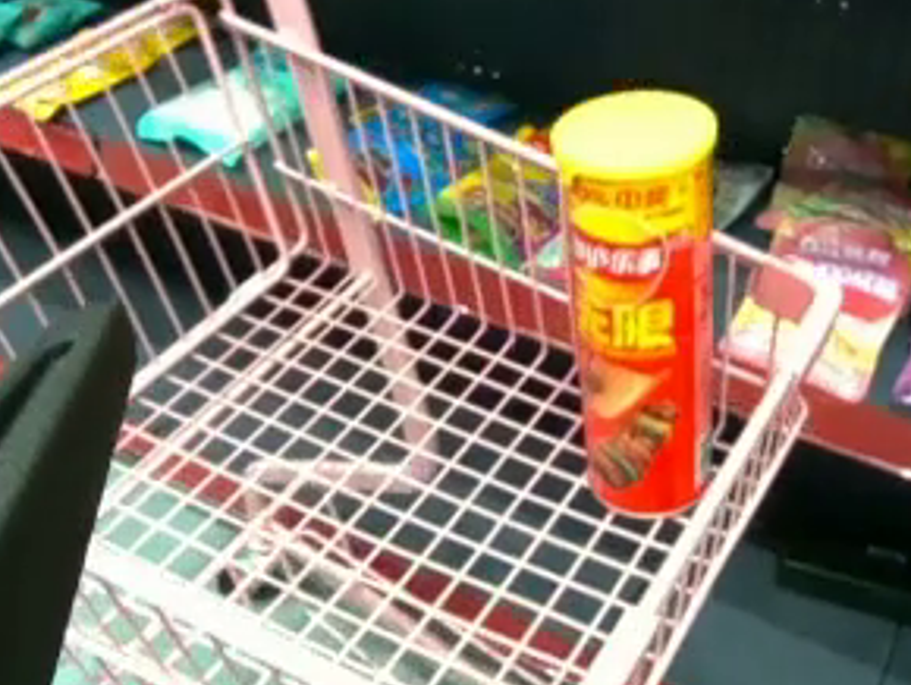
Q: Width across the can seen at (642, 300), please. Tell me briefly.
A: roughly 6.0 centimeters
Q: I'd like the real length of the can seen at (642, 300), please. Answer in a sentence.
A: I'd put the can seen at (642, 300) at 21.1 centimeters.
